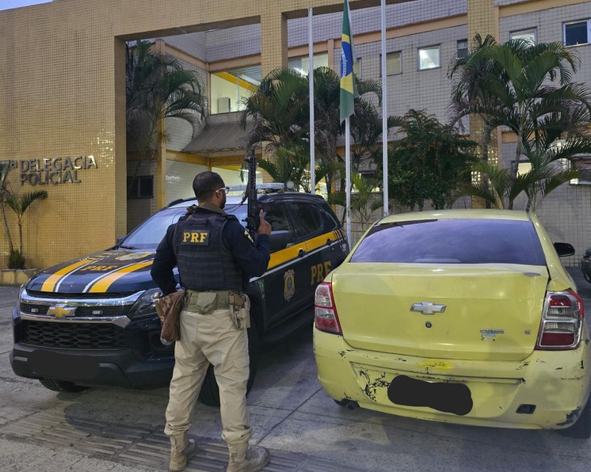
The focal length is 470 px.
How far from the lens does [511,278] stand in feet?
8.65

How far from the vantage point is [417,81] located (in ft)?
42.5

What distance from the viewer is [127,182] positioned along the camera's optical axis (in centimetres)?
1515

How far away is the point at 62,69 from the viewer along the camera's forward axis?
12814mm

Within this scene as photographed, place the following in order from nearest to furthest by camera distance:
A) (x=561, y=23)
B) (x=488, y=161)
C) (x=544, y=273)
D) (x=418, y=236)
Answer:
(x=544, y=273) → (x=418, y=236) → (x=488, y=161) → (x=561, y=23)

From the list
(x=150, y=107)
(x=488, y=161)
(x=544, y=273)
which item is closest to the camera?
(x=544, y=273)

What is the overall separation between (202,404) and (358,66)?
12.1 metres

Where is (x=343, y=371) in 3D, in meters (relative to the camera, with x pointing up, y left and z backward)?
(-0.84, -0.30, -2.91)

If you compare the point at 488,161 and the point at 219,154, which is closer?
the point at 488,161

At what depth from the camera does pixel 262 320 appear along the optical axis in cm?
409

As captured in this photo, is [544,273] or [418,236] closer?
[544,273]

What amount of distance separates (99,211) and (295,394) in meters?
9.97

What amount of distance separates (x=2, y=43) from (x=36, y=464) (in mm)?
14253

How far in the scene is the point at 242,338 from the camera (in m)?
2.83

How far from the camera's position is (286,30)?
36.8 ft

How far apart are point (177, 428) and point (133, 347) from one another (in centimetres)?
72

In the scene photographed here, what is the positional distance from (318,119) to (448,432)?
8.49 meters

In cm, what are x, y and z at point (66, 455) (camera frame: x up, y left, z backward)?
(-144, 150, -308)

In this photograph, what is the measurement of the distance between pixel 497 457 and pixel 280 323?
2.24 metres

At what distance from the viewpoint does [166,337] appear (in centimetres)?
278

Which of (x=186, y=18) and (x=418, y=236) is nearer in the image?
(x=418, y=236)

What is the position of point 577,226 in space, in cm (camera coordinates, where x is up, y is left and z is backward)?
(21, -659, -1107)

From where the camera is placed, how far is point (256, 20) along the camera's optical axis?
11.5 metres
